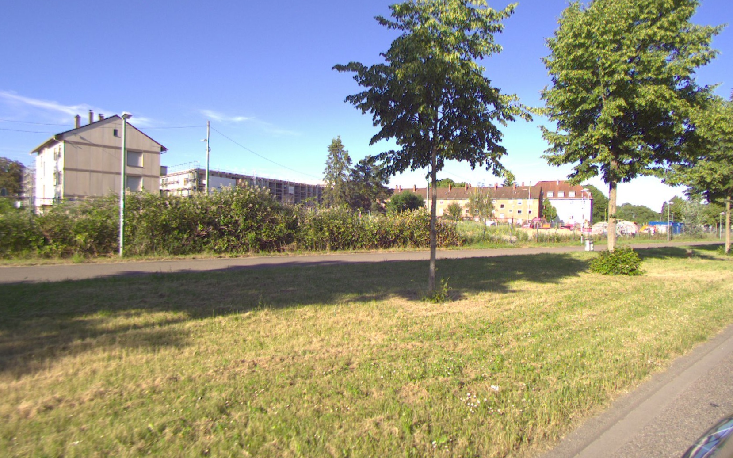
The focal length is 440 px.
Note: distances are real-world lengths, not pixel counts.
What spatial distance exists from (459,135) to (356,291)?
3.87 metres

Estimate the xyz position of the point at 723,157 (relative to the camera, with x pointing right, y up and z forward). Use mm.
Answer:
(23831, 4625, 30002)

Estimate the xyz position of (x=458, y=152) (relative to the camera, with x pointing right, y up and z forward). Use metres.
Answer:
(1.93, 1.55, 9.27)

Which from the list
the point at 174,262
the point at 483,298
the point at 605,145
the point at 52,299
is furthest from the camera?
the point at 605,145

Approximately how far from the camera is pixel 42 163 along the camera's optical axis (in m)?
52.9

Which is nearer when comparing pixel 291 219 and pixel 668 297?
pixel 668 297

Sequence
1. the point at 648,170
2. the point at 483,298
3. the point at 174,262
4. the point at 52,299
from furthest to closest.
the point at 648,170 > the point at 174,262 > the point at 483,298 > the point at 52,299

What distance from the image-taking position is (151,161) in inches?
2031

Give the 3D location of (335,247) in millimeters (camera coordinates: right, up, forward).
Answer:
(-1450, -807, 20134)

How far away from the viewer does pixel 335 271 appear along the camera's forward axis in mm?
12156

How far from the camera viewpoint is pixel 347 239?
20757mm

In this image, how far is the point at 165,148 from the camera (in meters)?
53.0

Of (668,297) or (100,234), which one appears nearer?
(668,297)

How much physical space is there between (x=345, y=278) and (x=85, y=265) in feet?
24.3

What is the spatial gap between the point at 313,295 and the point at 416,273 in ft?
15.3

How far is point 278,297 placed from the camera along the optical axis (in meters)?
8.45

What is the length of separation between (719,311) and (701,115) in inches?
381

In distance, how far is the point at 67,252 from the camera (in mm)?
13557

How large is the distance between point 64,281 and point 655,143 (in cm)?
1956

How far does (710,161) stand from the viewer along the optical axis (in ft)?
92.2

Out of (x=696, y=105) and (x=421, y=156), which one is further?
(x=696, y=105)

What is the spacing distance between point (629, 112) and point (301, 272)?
41.9 feet

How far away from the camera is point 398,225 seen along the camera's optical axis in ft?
74.8
